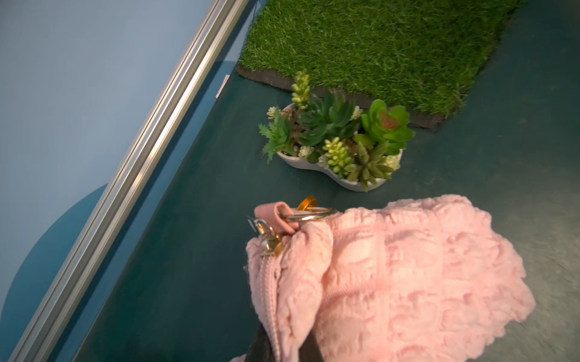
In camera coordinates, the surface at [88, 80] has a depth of 9 in.
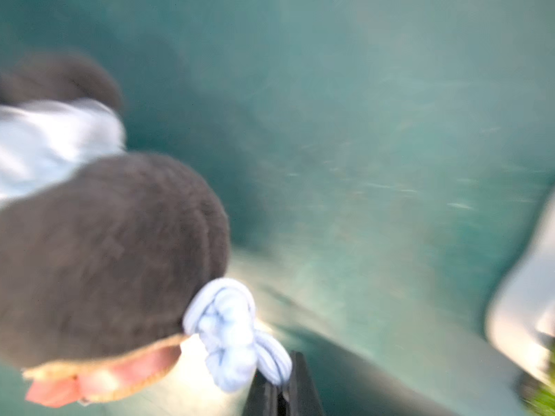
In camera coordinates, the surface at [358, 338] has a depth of 6 in.
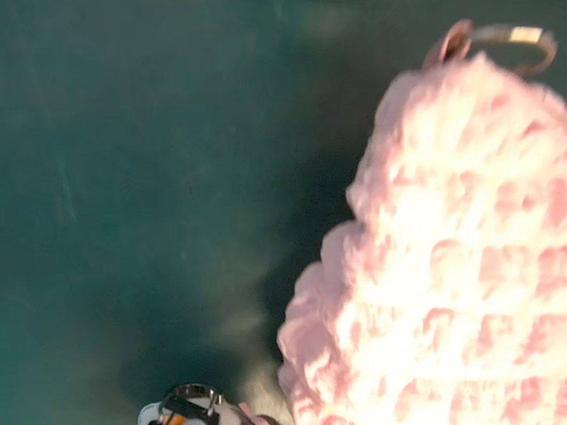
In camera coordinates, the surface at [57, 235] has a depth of 7 in.
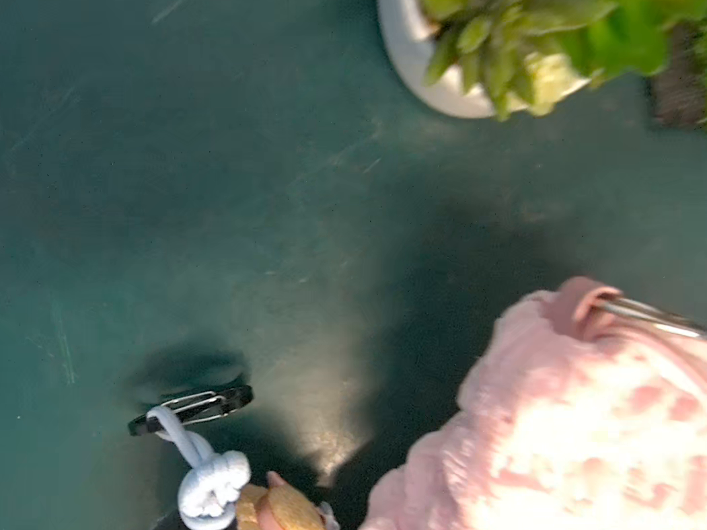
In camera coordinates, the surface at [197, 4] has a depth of 6 in.
